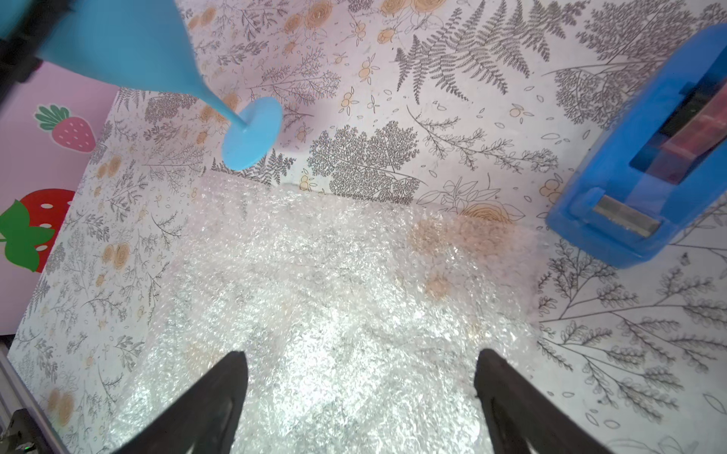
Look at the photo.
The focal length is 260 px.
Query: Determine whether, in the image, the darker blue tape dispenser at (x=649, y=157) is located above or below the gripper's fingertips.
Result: above
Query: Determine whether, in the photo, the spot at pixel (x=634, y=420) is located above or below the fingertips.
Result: below
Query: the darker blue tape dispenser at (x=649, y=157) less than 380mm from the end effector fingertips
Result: yes
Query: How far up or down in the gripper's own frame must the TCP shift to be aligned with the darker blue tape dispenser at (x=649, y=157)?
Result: 55mm up
